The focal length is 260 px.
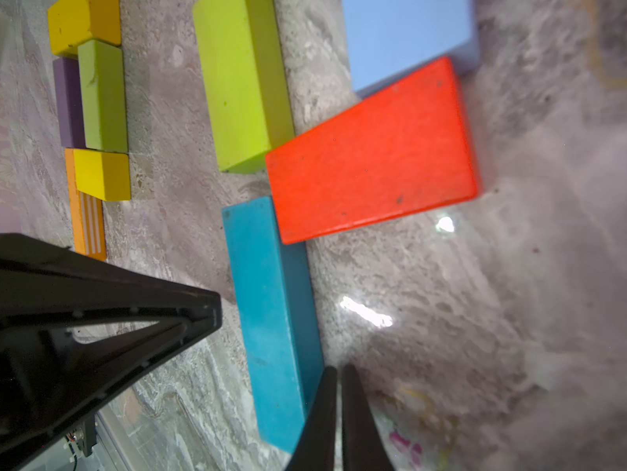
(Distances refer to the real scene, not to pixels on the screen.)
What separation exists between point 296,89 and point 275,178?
3.4 centimetres

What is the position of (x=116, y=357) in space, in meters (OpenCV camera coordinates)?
(-0.081, 0.047, 0.118)

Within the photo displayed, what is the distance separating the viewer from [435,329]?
0.076 metres

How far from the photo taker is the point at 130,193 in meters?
0.200

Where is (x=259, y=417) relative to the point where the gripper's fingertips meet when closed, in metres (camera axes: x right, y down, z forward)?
(-0.031, 0.020, 0.015)

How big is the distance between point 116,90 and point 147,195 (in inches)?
2.56

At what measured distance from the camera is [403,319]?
8.2 cm

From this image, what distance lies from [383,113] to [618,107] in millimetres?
47

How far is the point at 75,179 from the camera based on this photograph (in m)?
0.228

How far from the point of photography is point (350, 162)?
0.070 m

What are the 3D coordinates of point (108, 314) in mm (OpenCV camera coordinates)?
(-73, 26, 102)

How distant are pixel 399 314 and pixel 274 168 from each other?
0.060 m

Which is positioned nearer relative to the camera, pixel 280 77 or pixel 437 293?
pixel 437 293

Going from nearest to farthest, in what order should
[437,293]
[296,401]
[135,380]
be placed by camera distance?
1. [437,293]
2. [296,401]
3. [135,380]

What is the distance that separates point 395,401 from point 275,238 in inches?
2.57

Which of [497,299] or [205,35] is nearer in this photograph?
[497,299]

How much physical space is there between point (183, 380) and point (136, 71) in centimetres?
18.7

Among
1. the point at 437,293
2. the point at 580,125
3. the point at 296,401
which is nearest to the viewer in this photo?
the point at 580,125

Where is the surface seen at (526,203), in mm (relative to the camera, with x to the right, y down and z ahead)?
(51, -7, 58)

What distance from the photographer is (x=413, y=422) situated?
8.4 centimetres

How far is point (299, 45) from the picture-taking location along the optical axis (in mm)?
94

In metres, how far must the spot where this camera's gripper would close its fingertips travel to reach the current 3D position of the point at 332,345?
0.012

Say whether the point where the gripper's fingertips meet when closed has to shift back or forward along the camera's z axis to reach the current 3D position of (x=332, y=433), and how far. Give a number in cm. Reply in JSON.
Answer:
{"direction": "back", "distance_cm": 2.7}

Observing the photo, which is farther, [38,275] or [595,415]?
[38,275]

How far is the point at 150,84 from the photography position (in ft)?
0.537

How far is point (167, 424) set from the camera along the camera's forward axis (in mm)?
213

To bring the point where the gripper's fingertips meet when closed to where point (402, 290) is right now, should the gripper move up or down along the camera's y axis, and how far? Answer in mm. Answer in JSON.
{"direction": "up", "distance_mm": 33}
